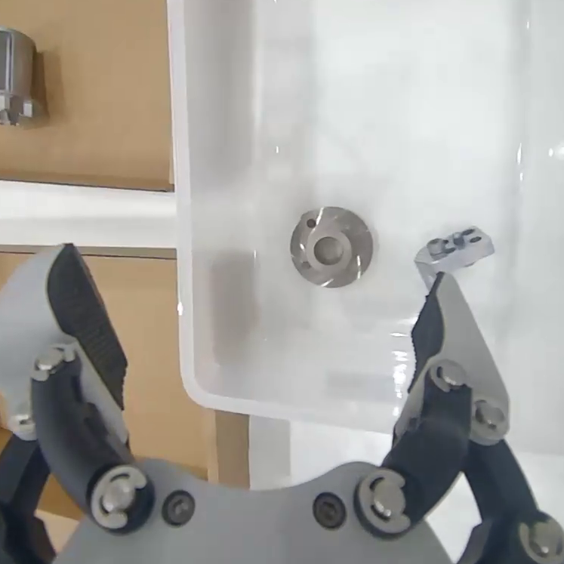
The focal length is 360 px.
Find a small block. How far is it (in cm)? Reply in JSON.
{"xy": [455, 250], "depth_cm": 21.1}
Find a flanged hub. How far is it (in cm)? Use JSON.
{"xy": [332, 247], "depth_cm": 23.3}
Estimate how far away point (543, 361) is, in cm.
21.7
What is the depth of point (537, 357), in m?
0.217
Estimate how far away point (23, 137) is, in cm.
32.0
